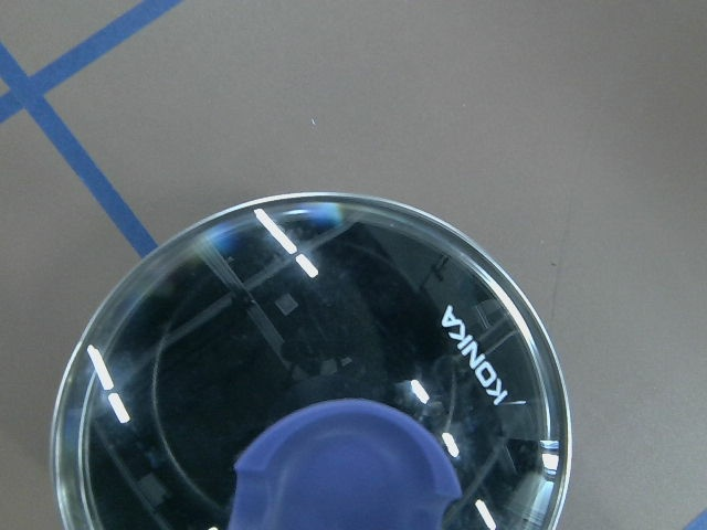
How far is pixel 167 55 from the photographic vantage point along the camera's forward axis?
0.814 feet

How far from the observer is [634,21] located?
280 millimetres

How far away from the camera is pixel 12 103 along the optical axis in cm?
23.9

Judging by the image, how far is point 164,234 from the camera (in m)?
0.25

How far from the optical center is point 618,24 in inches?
10.97

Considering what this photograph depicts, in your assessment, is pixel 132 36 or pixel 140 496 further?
pixel 132 36

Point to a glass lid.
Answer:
[331, 331]

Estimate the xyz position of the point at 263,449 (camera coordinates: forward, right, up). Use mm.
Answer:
(137, -24, -49)

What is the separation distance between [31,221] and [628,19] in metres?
0.33

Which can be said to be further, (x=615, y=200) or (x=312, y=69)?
(x=615, y=200)

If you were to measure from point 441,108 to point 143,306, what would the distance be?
6.87 inches

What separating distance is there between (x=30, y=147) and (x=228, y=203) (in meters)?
0.10

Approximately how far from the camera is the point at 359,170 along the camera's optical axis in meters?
0.26

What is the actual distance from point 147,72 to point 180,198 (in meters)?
0.06

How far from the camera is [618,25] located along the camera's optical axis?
279 millimetres

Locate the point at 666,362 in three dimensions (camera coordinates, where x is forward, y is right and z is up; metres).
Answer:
(0.290, 0.177, -0.054)

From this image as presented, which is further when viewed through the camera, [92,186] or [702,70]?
[702,70]

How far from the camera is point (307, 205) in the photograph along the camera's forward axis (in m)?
0.22
